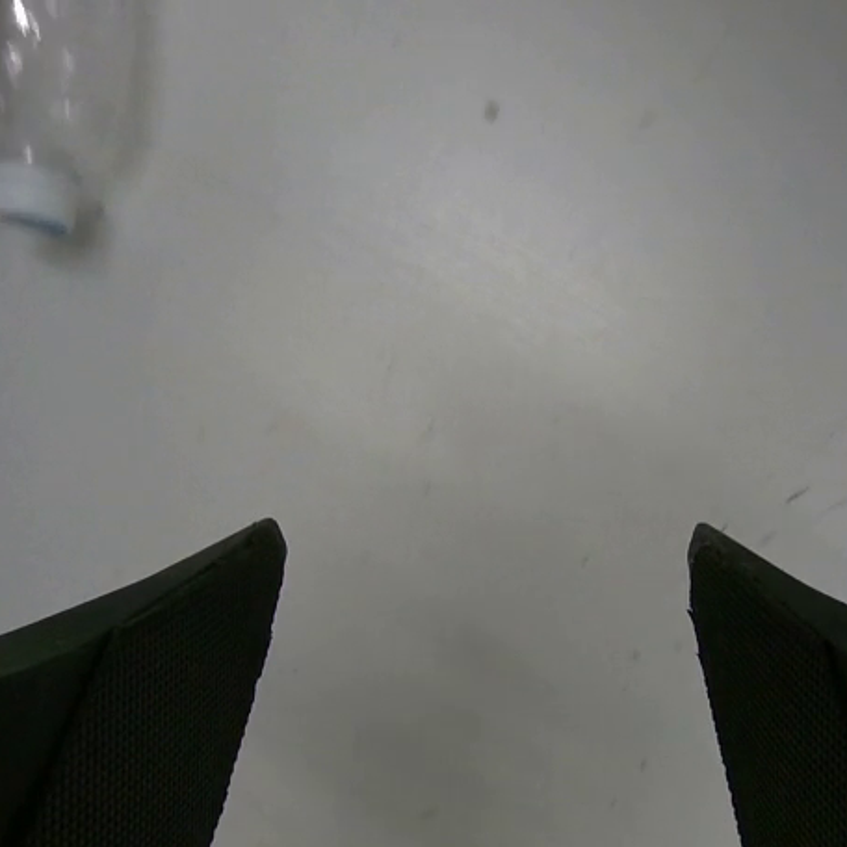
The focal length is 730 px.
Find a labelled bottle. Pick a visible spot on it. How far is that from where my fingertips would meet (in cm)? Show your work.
Where the fingertips would meet: pixel (484, 538), depth ~ 14.9 cm
Labelled bottle: pixel (65, 51), depth ~ 33.1 cm
Ahead = object depth - fingertip depth = 33.1 - 14.9 = 18.2 cm
Right of the fingertips ~ -20.0 cm
Down from the fingertips ~ -20.3 cm
Total distance = sqrt(ahead**2 + right**2 + down**2) = sqrt(18.2**2 + (-20.0)**2 + (-20.3)**2) = 33.8 cm
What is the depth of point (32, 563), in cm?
33.8
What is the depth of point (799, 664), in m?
0.089
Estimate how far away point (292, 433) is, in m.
0.341
